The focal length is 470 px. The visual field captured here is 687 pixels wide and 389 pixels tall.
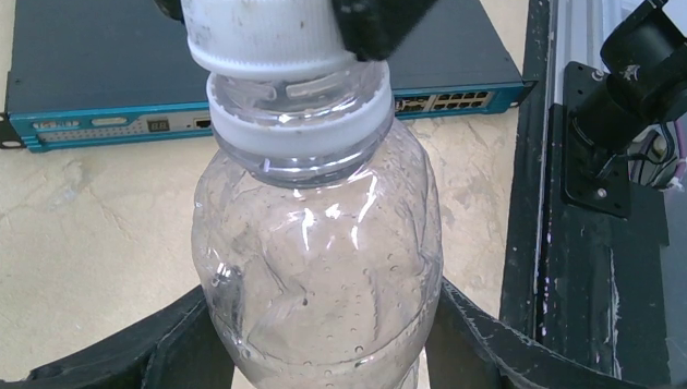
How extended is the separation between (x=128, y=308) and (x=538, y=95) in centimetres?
45.9

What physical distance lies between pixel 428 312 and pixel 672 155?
1.601ft

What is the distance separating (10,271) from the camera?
1.084 feet

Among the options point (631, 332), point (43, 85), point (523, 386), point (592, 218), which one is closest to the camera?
point (523, 386)

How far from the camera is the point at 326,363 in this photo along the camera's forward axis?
9.7 centimetres

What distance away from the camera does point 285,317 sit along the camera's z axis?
92mm

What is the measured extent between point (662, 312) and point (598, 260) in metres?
0.069

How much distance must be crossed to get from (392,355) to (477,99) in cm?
40.8

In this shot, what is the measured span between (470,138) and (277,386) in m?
0.406

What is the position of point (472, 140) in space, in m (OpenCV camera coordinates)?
(0.130, -0.055, 0.471)

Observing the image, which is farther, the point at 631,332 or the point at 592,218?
the point at 592,218

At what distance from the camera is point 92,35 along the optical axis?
0.393m

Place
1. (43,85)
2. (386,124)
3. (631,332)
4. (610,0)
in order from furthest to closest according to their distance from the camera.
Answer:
(610,0)
(631,332)
(43,85)
(386,124)

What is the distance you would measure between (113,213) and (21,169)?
8.0 centimetres

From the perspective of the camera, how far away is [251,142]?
0.077m

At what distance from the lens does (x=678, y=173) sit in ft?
1.606

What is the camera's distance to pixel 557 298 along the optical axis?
0.396 meters

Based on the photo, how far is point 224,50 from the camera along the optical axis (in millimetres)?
64

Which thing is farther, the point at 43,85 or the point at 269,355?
the point at 43,85

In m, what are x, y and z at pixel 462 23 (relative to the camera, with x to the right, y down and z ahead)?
(0.126, -0.179, 0.492)

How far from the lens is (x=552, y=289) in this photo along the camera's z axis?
400 mm

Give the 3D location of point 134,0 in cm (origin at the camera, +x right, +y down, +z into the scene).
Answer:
(-18.4, -17.1, 42.1)

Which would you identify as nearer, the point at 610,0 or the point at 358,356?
the point at 358,356
